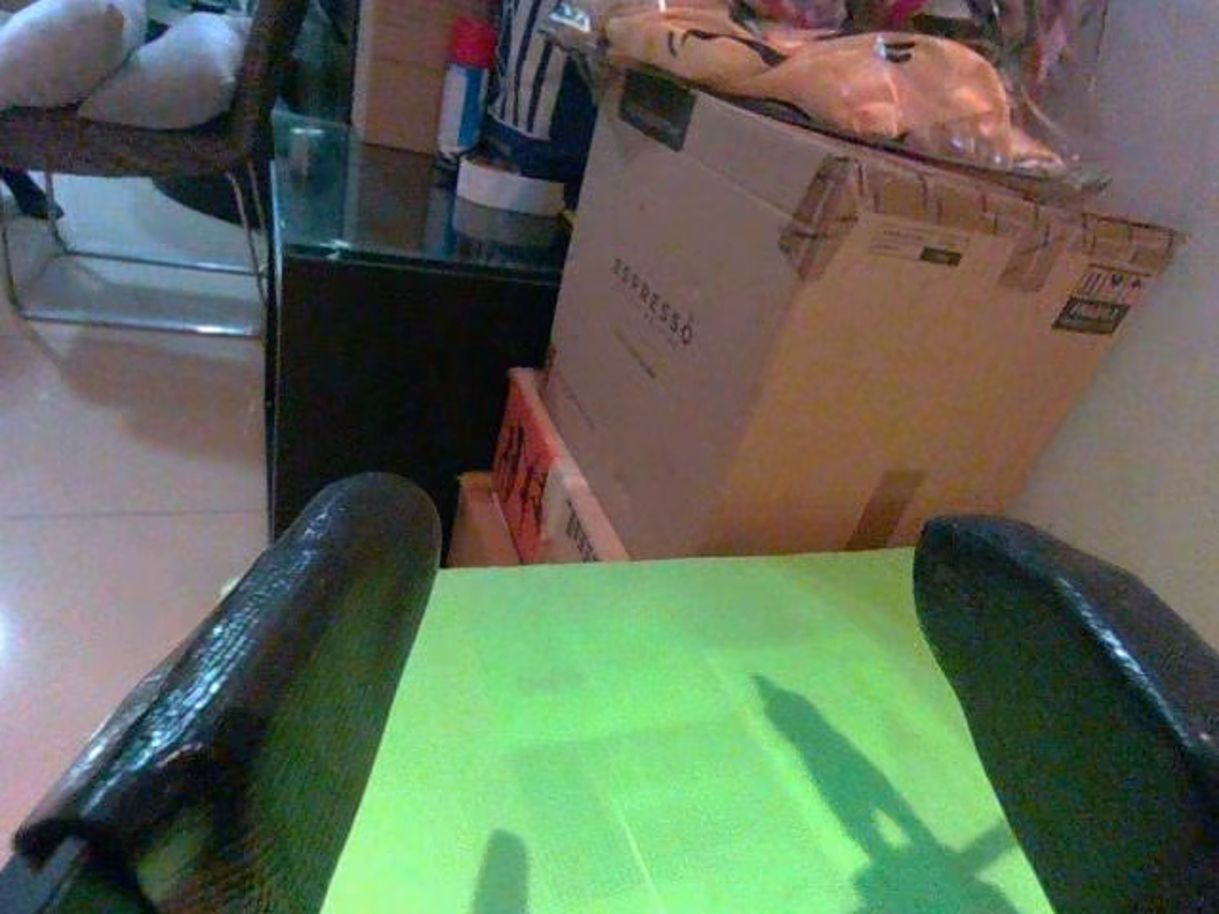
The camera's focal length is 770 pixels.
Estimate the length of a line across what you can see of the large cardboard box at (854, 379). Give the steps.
Physical size ~ 44.3 cm
Endpoints: (560, 293), (1048, 437)
Size in the image = sqrt((1048 - 560)**2 + (437 - 293)**2) = 509 px
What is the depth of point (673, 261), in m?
0.57
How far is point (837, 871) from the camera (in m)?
0.33
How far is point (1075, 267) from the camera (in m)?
0.51
